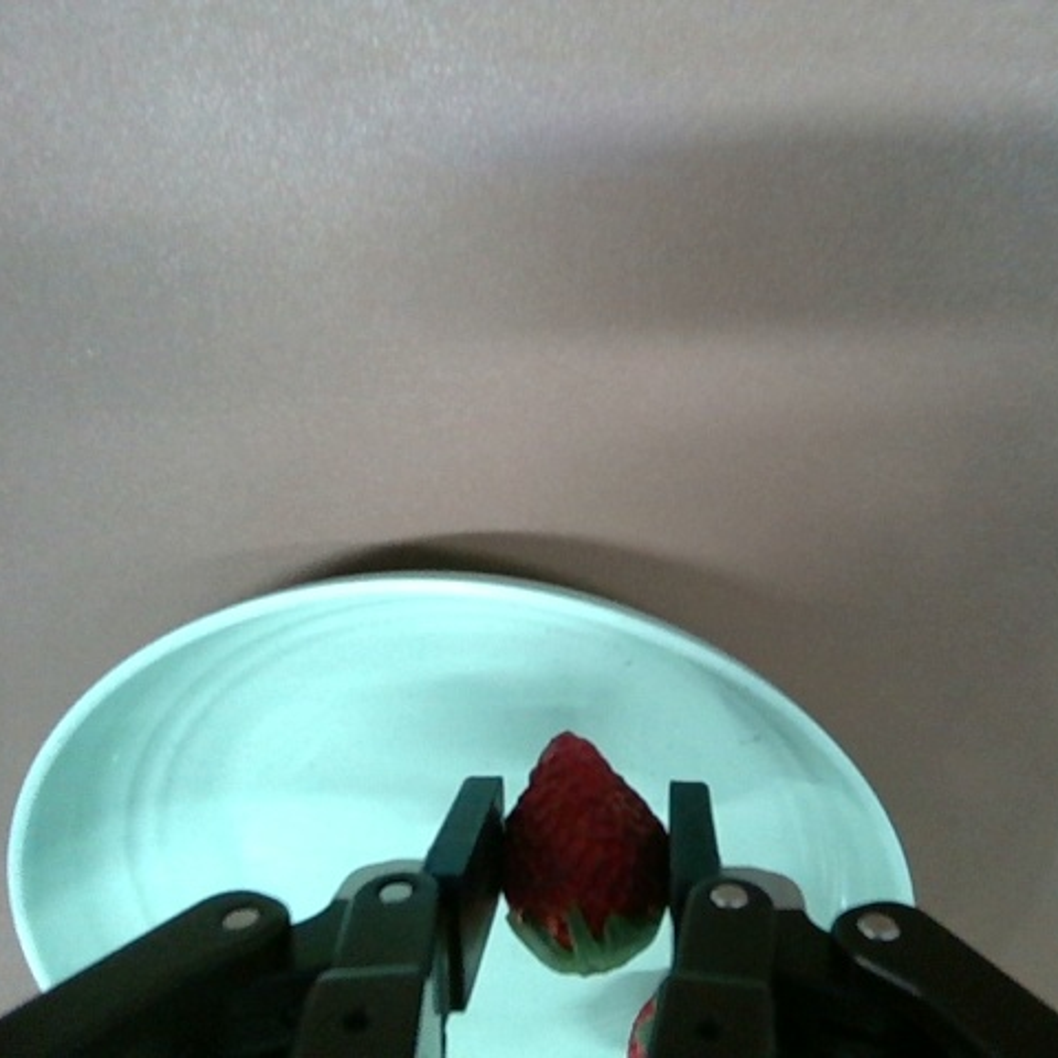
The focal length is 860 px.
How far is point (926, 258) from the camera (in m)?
0.151
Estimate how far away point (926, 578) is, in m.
0.178
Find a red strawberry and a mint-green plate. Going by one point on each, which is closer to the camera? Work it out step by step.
Red strawberry: pixel (589, 847), depth ≈ 13.7 cm
Mint-green plate: pixel (285, 743), depth ≈ 19.3 cm
Compare the depths: 13.7 < 19.3
Closer to the camera: red strawberry
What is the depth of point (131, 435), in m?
0.167
